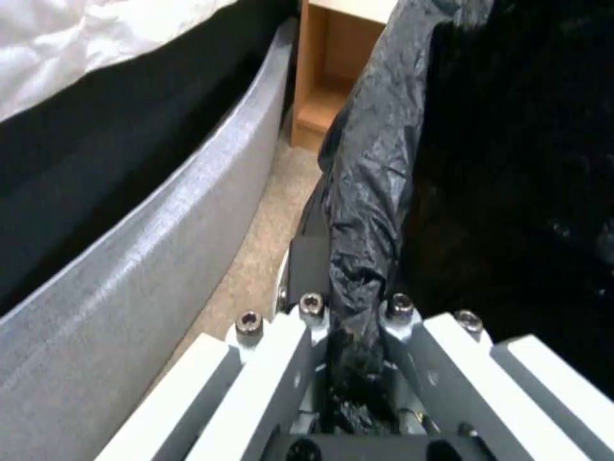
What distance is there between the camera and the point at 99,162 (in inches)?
11.95

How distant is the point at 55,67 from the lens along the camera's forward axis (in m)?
0.22

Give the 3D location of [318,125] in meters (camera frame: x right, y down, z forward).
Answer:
(0.031, -0.198, 0.803)

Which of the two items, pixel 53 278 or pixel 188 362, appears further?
pixel 53 278

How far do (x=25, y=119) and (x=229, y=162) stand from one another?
0.834 ft

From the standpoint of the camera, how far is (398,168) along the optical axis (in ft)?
0.38

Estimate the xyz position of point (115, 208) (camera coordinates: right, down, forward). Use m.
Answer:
(-0.206, -0.016, 0.337)

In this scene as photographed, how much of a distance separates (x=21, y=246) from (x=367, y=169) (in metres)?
0.29

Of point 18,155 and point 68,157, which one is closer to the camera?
point 18,155

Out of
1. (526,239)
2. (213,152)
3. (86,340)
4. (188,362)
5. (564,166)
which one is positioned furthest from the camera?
(213,152)

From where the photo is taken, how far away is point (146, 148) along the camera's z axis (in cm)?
35.9

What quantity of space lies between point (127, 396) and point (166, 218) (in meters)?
0.18

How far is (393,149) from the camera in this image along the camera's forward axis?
0.12 m

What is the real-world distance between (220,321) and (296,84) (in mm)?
463

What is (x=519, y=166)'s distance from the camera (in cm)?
19.6

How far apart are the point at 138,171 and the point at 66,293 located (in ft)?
0.39

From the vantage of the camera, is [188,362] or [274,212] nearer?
[188,362]

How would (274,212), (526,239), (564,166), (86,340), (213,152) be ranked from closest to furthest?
(564,166) < (526,239) < (86,340) < (213,152) < (274,212)

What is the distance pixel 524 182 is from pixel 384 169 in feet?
0.45

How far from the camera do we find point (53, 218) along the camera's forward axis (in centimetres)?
27.4

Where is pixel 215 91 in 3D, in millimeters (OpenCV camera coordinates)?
(-138, -156, 474)

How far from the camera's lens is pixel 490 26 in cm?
15.3

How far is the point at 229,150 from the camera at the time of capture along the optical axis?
1.563 feet
